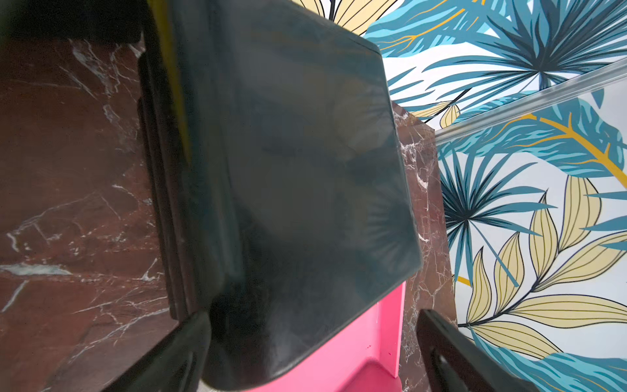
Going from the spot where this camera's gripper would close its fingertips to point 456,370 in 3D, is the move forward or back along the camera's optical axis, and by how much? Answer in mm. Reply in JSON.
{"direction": "back", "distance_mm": 24}

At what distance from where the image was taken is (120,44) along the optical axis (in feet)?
0.765

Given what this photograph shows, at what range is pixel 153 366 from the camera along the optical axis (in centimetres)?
6.5

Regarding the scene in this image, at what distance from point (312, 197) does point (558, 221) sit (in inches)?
28.65

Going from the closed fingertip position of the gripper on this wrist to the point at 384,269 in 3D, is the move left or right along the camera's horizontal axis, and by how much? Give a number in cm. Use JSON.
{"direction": "right", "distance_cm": 5.3}

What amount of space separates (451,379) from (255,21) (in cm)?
18.3

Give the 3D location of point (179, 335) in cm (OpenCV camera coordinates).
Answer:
(-4.7, 4.7, 7.8)

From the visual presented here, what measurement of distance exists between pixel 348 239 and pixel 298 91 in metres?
0.095

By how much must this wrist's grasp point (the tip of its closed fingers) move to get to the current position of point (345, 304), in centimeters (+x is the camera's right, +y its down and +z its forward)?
(2.0, 1.1, 3.8)

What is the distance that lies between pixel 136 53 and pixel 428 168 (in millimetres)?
704

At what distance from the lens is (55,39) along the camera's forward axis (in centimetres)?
20.2

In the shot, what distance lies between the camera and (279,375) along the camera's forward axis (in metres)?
0.101

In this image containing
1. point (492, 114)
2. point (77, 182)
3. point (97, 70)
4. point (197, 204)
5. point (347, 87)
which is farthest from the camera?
point (492, 114)

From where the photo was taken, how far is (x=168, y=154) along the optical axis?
4.39 inches

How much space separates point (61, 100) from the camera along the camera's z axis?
200mm

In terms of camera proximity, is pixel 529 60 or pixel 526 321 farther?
pixel 526 321

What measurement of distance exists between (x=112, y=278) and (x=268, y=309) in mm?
193

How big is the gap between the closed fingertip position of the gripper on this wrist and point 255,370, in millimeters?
33

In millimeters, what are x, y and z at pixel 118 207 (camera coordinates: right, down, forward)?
(-189, 11, 213)

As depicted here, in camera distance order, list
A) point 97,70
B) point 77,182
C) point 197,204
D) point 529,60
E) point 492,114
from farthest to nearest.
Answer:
point 492,114
point 529,60
point 97,70
point 77,182
point 197,204

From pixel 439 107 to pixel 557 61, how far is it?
232 millimetres

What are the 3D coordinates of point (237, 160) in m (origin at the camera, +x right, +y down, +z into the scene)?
(-0.038, -0.016, 0.110)

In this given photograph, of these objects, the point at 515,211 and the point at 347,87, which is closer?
the point at 347,87

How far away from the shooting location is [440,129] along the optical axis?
74.9cm

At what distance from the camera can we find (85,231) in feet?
0.644

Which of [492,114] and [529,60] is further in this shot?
[492,114]

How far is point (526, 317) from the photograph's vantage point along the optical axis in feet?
1.840
